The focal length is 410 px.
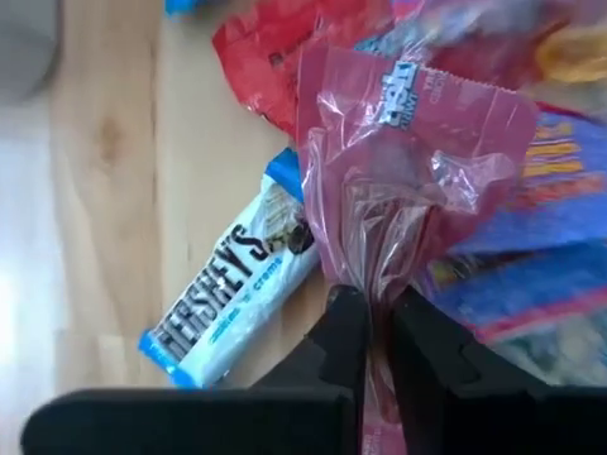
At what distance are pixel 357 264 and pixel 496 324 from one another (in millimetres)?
50

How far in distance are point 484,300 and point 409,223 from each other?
41mm

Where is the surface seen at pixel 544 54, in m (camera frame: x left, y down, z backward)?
(-0.065, -0.046, -0.105)

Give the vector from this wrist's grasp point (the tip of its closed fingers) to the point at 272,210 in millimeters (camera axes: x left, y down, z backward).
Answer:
(29, -25, -21)

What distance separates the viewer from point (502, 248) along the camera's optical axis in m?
0.107

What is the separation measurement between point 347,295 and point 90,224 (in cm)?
10.3

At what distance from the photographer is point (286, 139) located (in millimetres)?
134

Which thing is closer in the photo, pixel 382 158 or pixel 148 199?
pixel 382 158

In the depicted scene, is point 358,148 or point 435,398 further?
point 358,148

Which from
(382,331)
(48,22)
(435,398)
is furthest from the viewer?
(48,22)

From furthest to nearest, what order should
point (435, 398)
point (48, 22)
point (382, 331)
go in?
point (48, 22)
point (382, 331)
point (435, 398)

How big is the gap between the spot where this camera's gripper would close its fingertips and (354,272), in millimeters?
15

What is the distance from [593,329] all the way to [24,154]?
19.4 centimetres

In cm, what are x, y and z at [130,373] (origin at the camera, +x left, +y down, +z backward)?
(6.4, 5.4, -15.6)

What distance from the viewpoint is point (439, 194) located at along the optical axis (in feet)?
0.311

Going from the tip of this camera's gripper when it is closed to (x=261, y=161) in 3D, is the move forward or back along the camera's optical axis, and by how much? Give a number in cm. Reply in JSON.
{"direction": "forward", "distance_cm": 2.8}

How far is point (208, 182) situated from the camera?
0.462 ft

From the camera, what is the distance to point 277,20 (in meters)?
0.122

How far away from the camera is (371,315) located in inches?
3.54

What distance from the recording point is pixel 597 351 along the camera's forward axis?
0.112 meters

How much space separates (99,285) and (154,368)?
3.6 centimetres

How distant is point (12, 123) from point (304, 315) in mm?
122

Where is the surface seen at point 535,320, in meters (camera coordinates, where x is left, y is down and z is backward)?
(-0.067, 0.027, -0.112)

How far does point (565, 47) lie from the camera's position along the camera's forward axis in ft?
0.338

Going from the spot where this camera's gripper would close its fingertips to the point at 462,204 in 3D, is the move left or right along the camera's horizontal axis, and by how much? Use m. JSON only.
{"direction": "right", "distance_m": 0.018}

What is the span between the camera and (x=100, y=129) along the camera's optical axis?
0.478ft

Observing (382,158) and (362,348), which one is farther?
(382,158)
